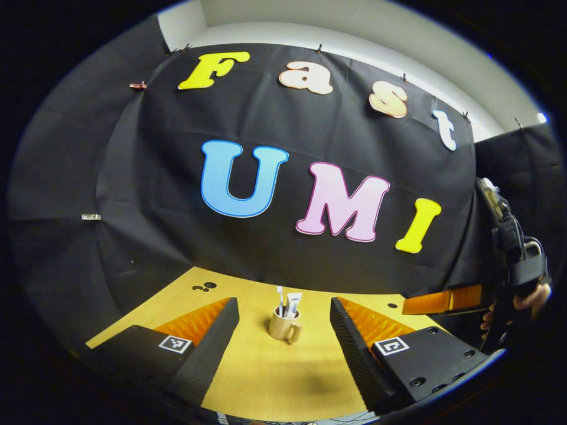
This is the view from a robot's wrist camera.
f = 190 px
The nearer to the camera, of point <322, 199> and the toothpaste @ <293, 302>, is the toothpaste @ <293, 302>.
In camera coordinates, the beige cup @ <283, 326> has a depth of forty-two centimetres.
As far as I can tell, the black cloth wall @ <264, 247> is seventy-four centimetres from the camera.
